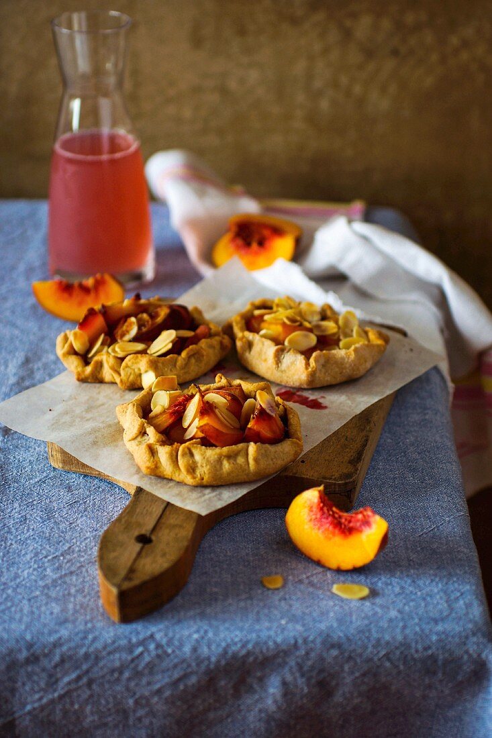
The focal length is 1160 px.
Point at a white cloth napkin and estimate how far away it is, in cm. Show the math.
Pixel: (196, 202)
Opposite edges: (163, 152), (213, 267)
Span in pixels = sqrt((213 - 163)^2 + (267 - 152)^2) = 125 px
Physical span: about 12.1 cm
Distance from the camera = focal length * physical span / span in pixels = 1160 * 12.1 / 125 = 112.3 cm
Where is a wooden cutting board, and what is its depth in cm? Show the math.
Pixel: (178, 533)
Opposite edges: (98, 568), (388, 412)
Span in pixels = sqrt((388 - 98)^2 + (568 - 412)^2) = 329 px
Physical span: about 19.0 cm
Distance from the camera = focal length * physical span / span in pixels = 1160 * 19.0 / 329 = 67.0 cm
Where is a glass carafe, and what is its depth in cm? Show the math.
Pixel: (96, 159)
Opposite edges: (88, 13), (103, 270)
Span in pixels = sqrt((103 - 88)^2 + (270 - 13)^2) = 257 px
Physical span: about 21.6 cm
Distance from the camera = focal length * physical span / span in pixels = 1160 * 21.6 / 257 = 97.5 cm
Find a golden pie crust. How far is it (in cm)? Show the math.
Pixel: (206, 457)
Opposite edges: (123, 439), (301, 449)
Span in pixels = sqrt((301 - 123)^2 + (449 - 439)^2) = 178 px
Physical span: about 10.7 cm
Distance from the camera = focal length * physical span / span in pixels = 1160 * 10.7 / 178 = 69.7 cm
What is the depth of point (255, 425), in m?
0.713
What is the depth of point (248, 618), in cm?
63.1
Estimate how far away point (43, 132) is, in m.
1.360
